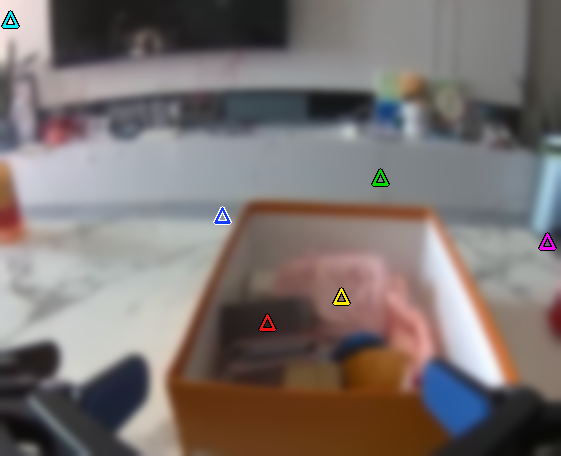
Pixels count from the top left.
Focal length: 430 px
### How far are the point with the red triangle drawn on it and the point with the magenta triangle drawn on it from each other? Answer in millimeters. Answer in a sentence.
They're about 1697 millimetres apart.

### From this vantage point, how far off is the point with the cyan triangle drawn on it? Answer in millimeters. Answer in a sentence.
The point with the cyan triangle drawn on it sits about 1851 millimetres away.

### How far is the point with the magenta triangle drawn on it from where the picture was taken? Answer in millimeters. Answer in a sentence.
Its depth is about 1591 millimetres.

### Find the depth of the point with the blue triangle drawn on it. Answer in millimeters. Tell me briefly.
Somewhere near 1818 millimetres.

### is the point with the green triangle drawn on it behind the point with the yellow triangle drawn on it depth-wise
Yes.

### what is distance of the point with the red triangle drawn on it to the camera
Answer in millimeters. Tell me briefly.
Estimated at 352 millimetres.

